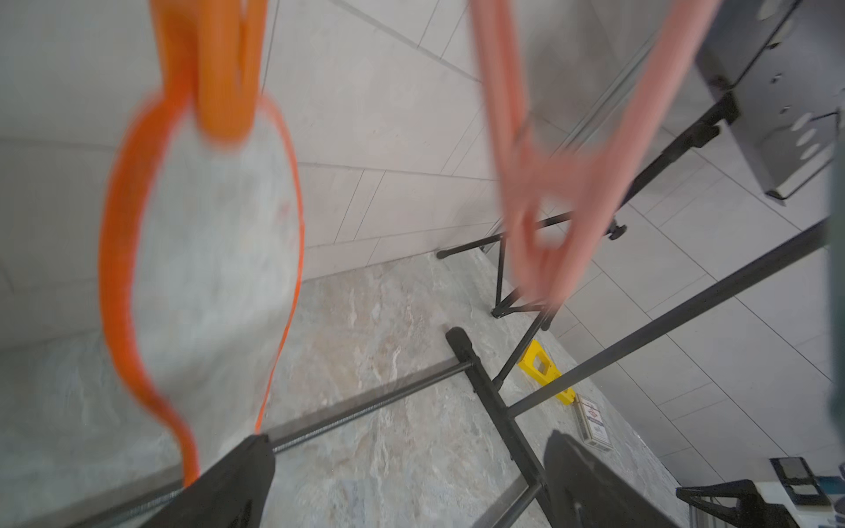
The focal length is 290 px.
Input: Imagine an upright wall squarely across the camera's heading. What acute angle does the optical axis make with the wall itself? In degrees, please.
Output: 56
